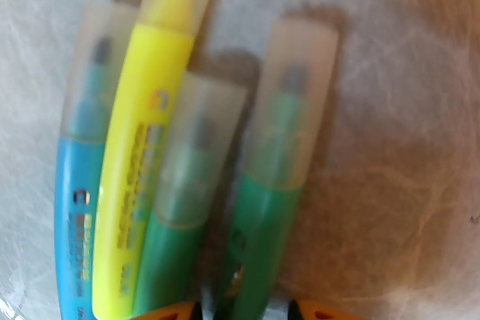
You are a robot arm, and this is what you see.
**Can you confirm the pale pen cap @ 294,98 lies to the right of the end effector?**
yes

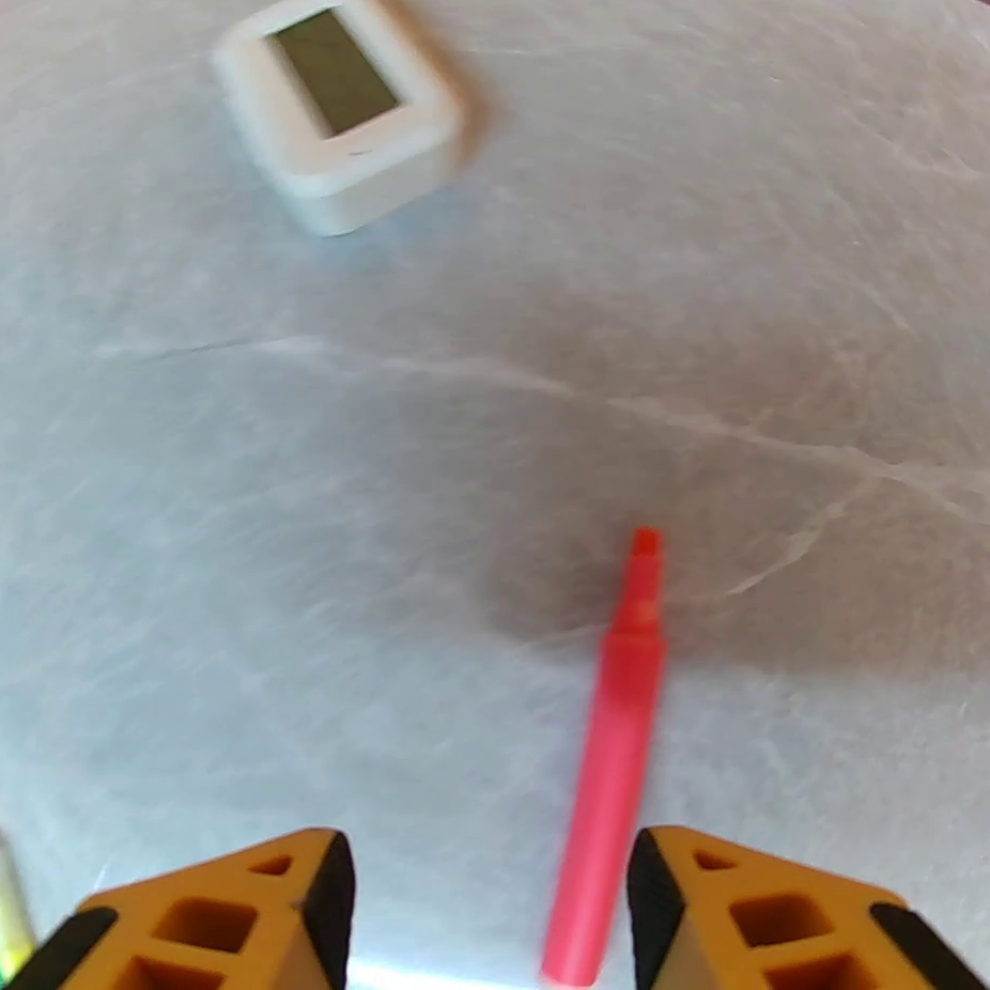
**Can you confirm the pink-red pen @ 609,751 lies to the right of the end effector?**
yes

